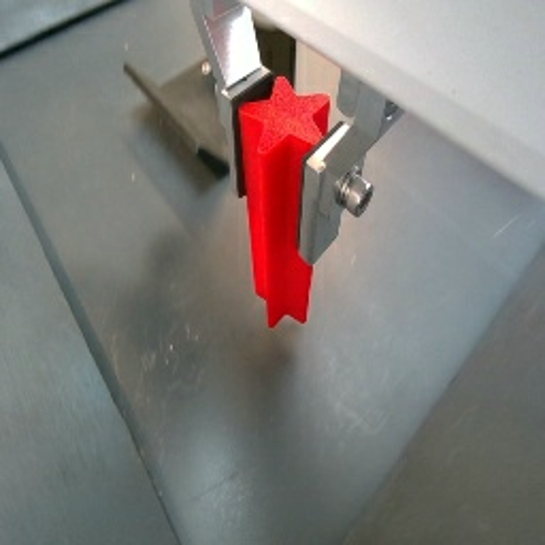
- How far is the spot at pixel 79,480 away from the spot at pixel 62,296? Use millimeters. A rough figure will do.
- 104 millimetres
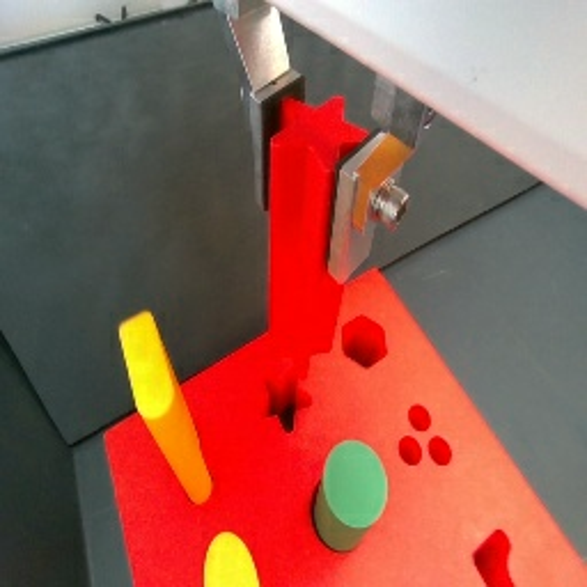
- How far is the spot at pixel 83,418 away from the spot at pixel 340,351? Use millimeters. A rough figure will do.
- 204 millimetres
